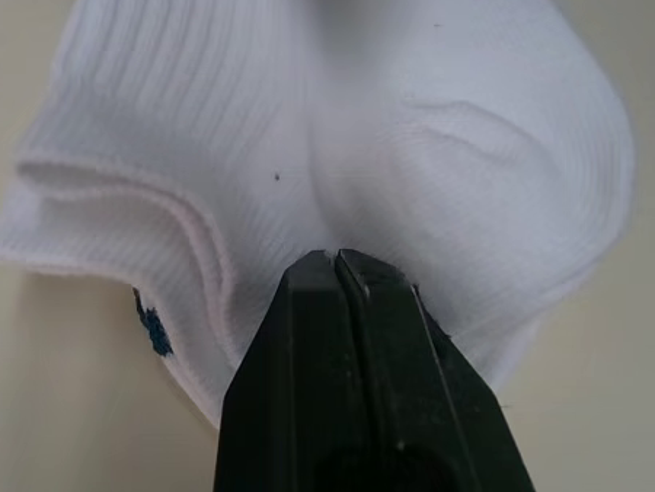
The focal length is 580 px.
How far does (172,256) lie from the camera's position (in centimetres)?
8.6

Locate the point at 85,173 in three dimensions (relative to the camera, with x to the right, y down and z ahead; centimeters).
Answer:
(-3.4, -1.0, 7.8)

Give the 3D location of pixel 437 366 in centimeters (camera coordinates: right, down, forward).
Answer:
(1.2, 1.3, 6.5)

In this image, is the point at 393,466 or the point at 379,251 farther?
the point at 379,251

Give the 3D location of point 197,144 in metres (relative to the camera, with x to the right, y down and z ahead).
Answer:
(-0.021, -0.016, 0.089)

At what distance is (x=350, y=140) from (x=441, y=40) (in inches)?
1.15

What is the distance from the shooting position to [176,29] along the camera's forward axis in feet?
0.306

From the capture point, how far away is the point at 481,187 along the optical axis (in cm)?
9.3

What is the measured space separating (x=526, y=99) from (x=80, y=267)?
0.080 meters

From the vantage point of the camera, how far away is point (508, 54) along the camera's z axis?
0.107 metres

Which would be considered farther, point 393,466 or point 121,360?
point 121,360

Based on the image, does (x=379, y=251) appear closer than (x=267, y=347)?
No

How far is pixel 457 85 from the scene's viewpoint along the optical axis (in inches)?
3.93

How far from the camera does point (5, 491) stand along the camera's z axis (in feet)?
0.302

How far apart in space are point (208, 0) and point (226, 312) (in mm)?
54

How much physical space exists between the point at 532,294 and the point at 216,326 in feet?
0.159

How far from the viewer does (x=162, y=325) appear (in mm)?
87

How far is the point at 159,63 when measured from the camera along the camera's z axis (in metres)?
0.090

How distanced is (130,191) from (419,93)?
51mm

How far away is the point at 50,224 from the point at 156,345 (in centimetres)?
2.5

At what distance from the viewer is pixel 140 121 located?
8.5 cm
